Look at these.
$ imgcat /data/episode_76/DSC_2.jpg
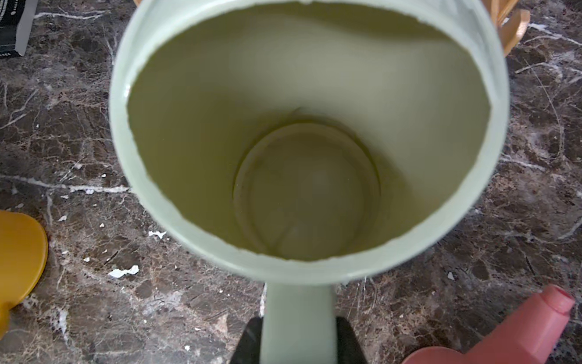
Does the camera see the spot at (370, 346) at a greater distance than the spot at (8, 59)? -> no
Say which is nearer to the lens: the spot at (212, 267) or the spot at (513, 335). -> the spot at (513, 335)
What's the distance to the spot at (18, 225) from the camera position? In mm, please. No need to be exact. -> 294 mm
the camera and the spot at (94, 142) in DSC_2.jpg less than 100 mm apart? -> no
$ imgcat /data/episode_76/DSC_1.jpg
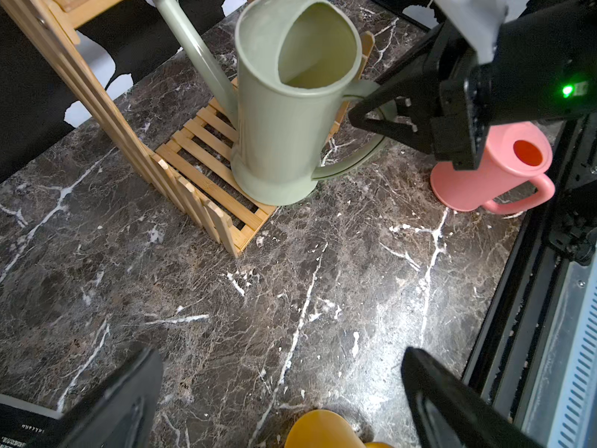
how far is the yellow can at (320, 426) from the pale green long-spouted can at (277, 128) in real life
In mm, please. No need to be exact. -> 299 mm
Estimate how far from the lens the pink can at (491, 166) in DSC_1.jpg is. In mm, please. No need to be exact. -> 356 mm
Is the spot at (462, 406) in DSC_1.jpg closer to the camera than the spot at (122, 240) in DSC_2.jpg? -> yes
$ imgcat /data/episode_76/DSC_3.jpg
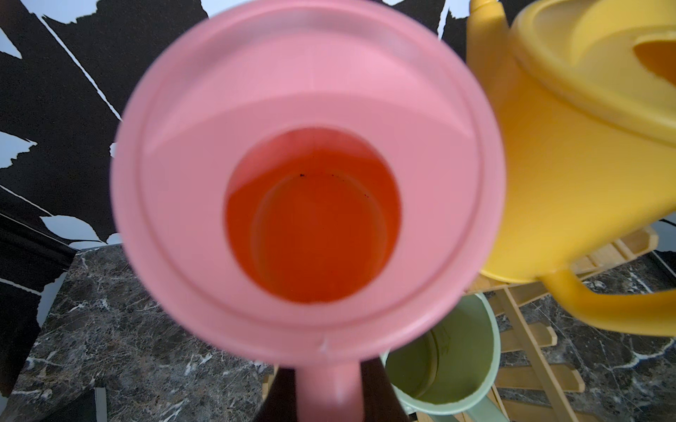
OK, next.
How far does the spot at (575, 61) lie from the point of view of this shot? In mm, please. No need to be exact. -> 80 mm
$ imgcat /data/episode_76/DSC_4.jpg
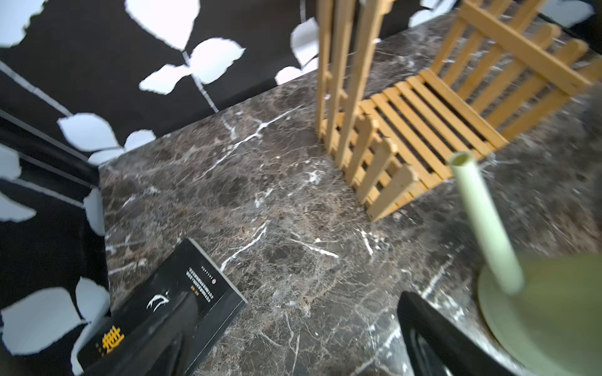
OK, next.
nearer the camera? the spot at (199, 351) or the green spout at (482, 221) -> the green spout at (482, 221)
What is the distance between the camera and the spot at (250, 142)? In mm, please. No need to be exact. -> 453 mm
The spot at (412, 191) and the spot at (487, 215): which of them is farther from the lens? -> the spot at (412, 191)
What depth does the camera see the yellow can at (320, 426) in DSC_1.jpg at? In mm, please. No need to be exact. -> 282 mm
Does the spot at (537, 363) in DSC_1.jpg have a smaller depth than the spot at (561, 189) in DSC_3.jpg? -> no
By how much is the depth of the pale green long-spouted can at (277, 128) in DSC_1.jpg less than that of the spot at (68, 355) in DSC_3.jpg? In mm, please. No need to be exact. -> 163 mm
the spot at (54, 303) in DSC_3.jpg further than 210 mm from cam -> yes
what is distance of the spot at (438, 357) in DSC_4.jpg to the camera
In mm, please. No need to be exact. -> 73 mm
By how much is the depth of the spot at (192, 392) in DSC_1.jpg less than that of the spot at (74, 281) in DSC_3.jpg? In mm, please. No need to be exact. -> 154 mm
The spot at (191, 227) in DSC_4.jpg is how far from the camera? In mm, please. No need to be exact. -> 390 mm
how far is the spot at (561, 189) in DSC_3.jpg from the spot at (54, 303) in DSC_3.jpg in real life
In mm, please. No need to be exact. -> 742 mm
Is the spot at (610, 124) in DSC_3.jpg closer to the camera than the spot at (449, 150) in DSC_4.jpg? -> yes
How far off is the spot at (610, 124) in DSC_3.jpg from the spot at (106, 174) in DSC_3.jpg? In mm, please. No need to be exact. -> 538 mm
